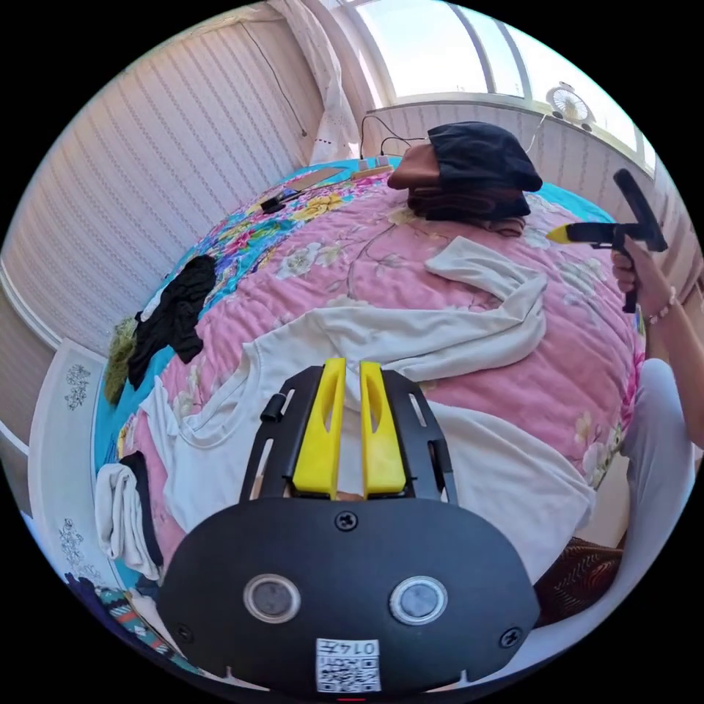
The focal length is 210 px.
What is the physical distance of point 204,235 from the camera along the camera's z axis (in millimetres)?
1172

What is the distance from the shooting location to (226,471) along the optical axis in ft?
0.911

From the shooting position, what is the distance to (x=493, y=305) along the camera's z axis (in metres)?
0.273

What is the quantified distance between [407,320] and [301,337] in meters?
0.184

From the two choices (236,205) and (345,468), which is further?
(236,205)

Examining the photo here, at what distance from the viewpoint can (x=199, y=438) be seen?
322 millimetres

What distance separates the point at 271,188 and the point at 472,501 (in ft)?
6.204

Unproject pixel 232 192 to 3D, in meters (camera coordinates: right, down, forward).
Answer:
(-0.957, -1.276, 1.105)

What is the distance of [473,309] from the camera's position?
0.917ft

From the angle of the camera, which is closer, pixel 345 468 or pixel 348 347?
pixel 345 468

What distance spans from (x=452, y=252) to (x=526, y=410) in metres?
0.313

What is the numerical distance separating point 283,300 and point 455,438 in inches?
15.70

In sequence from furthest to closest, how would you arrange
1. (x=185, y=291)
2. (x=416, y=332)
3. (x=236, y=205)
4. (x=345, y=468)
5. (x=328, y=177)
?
(x=236, y=205) > (x=328, y=177) > (x=185, y=291) > (x=416, y=332) > (x=345, y=468)

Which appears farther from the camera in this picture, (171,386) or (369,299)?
(171,386)

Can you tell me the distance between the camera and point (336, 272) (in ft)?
1.330

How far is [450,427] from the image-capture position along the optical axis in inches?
8.46

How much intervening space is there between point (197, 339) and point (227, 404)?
26.3cm

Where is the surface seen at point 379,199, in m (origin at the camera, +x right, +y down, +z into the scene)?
(0.075, -0.512, 0.547)

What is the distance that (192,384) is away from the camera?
395 mm

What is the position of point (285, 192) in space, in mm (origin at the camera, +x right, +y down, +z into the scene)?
(-412, -967, 934)

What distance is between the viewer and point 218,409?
341 mm

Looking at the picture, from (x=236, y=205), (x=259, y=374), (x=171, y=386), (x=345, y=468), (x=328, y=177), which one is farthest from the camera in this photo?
(x=236, y=205)

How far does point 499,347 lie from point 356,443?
22.8 cm
